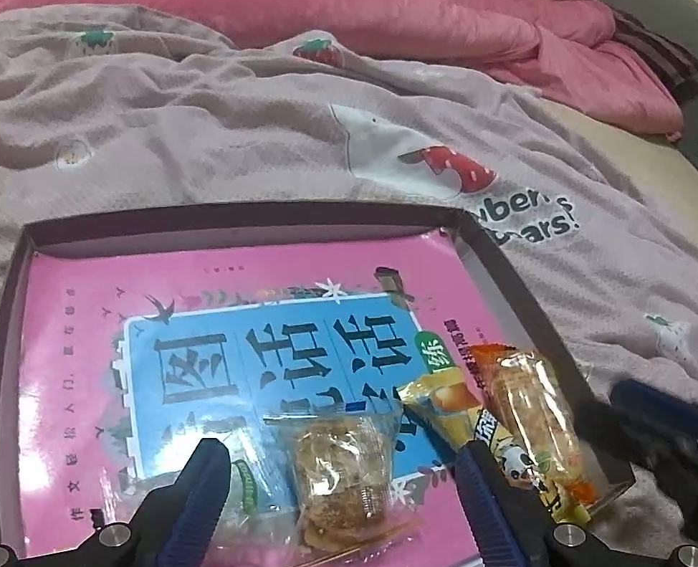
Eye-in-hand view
depth of point <336, 441>
(Unit: cm) A rough figure will do. Return JSON. -> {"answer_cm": 17}
Which of these is closer to the viewer: point <537, 54> or point <304, 348>? Return JSON. -> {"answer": "point <304, 348>"}
I need to know if point <623, 530> is closer than 10 cm to the camera. Return JSON. -> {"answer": false}
